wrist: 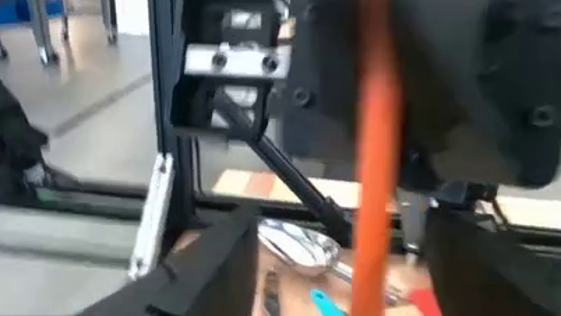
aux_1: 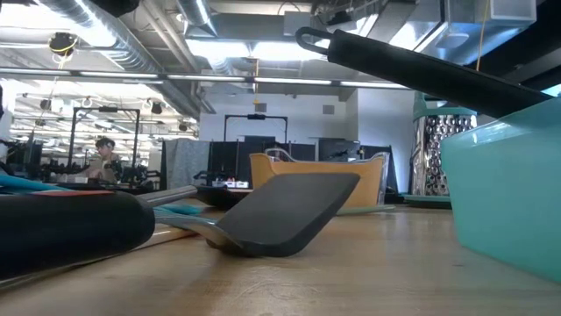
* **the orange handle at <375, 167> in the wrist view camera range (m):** 0.099
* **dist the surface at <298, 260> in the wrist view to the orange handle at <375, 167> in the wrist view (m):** 0.441
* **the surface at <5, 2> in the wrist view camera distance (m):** 4.117
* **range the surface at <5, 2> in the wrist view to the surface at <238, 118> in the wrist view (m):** 4.840
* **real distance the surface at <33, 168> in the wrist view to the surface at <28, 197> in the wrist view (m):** 0.042
